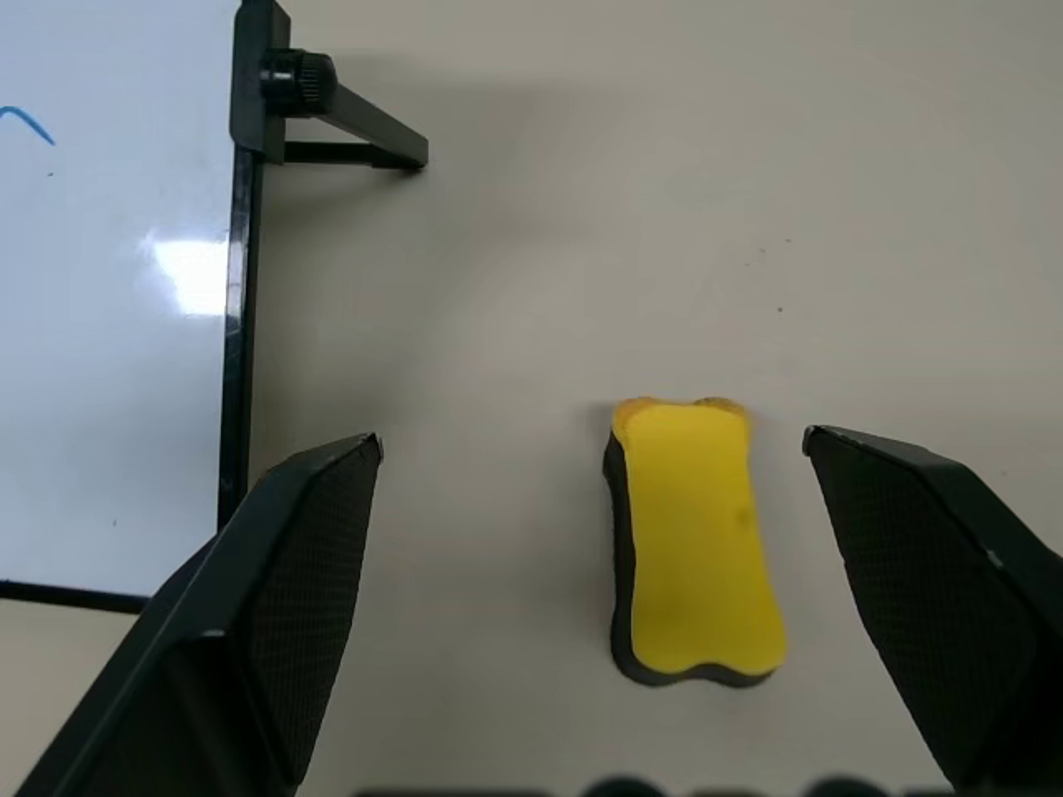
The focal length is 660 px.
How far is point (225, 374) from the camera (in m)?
0.155
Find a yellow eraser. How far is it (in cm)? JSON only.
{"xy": [695, 615], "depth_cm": 17.3}
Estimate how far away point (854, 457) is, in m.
0.089
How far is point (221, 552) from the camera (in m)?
0.065
